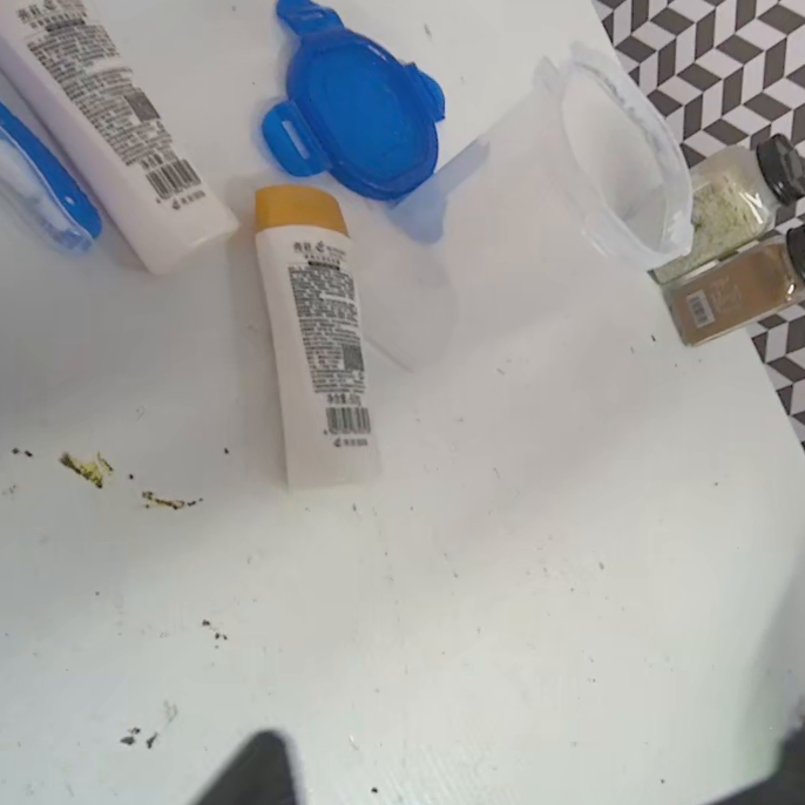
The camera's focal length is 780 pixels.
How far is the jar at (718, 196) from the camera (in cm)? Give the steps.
Physical span ≈ 5.8 cm
Endpoints: (701, 162), (743, 247)
Span in pixels = √((743 - 701)² + (247 - 162)²) = 95 px
Distance from the camera = focal length × physical span / span in pixels = 780 × 5.8 / 95 = 47.6 cm
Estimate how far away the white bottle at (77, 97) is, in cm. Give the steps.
Physical span ≈ 3.5 cm
Endpoints: (44, 120), (128, 64)
Span in pixels = √((128 - 44)² + (120 - 64)²) = 101 px
Distance from the camera = focal length × physical span / span in pixels = 780 × 3.5 / 101 = 27.0 cm
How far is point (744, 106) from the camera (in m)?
0.65
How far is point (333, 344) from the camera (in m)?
0.31
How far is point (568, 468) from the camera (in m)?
0.43
